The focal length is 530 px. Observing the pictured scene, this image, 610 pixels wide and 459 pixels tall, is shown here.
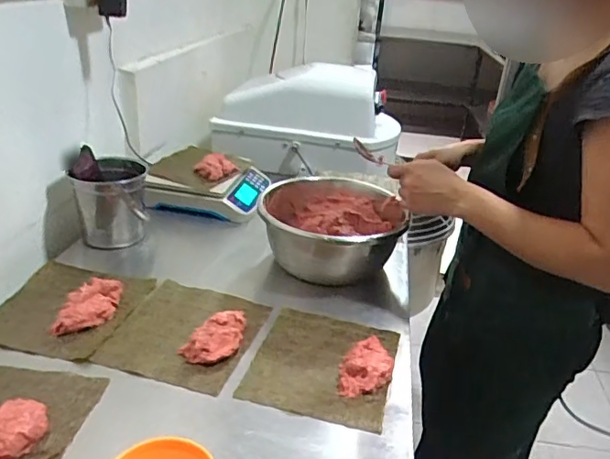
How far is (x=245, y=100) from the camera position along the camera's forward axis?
138.6 centimetres

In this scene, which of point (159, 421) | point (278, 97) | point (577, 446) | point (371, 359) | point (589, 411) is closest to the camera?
point (159, 421)

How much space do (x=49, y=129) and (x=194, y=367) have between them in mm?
541

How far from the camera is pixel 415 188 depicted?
0.763 m

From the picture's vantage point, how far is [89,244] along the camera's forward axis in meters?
0.949

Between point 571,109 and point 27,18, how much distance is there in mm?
854

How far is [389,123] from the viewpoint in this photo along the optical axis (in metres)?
1.560

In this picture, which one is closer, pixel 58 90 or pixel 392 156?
pixel 58 90

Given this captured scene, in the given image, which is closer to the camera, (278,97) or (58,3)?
(58,3)

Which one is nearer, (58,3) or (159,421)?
(159,421)

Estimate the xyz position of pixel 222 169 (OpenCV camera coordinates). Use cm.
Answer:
(-17.8, -13.1, 115.3)

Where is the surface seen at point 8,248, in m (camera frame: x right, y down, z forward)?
(-0.477, 0.031, 0.881)

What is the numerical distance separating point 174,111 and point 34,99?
0.517 meters

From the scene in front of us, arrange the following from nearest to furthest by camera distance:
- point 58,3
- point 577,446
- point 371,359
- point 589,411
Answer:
point 371,359
point 58,3
point 577,446
point 589,411

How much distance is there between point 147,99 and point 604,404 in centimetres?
181.4

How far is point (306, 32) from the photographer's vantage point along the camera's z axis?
2531 mm

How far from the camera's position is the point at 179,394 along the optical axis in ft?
2.192

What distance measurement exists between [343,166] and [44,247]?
79.7 cm

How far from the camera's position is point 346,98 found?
55.37 inches

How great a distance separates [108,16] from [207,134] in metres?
0.537

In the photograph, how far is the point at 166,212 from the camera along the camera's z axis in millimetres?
1081

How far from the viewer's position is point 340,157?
1464 millimetres

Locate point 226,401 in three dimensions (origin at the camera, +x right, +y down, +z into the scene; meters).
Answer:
(-0.096, 0.211, 0.657)
